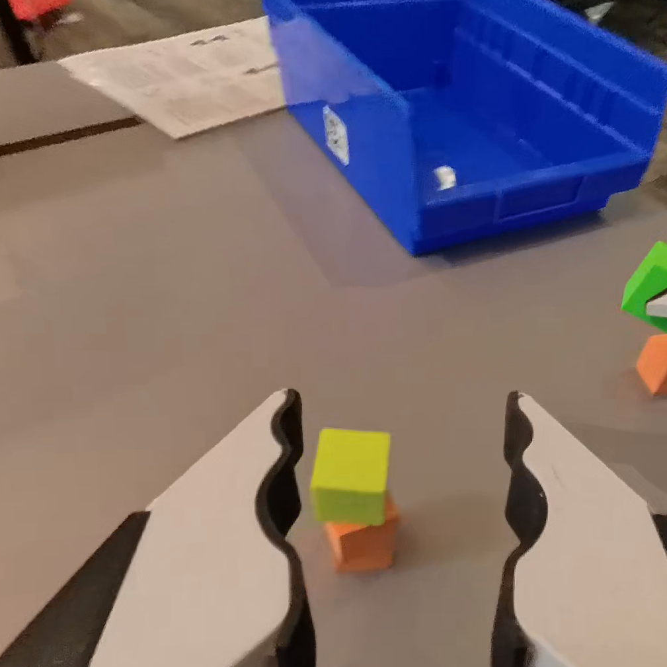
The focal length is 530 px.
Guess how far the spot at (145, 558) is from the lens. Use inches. About 3.2 in from the camera.
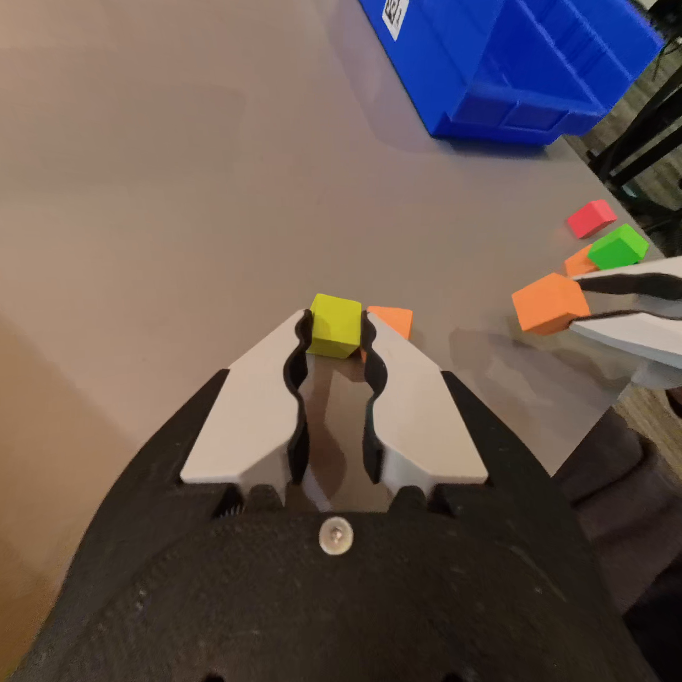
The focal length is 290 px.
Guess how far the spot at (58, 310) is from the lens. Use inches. About 5.3 in from the camera.
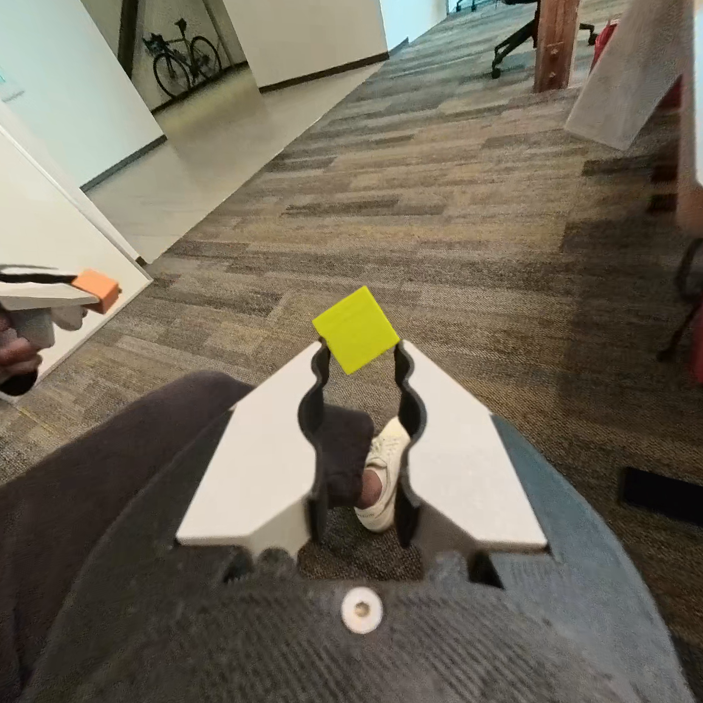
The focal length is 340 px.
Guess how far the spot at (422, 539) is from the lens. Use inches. About 2.8 in from the camera.
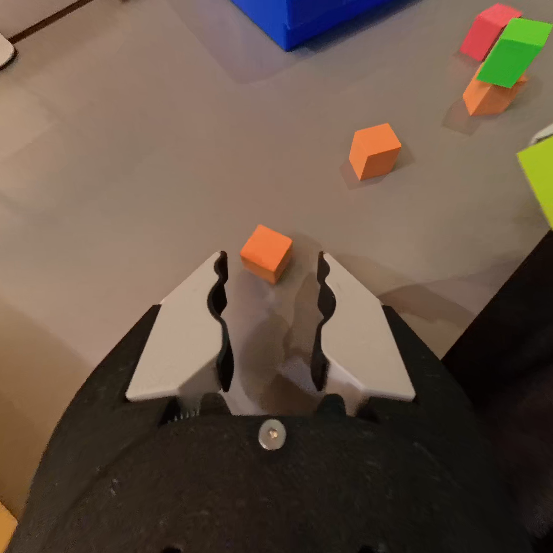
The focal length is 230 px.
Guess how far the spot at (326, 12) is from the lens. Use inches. About 8.8 in from the camera.
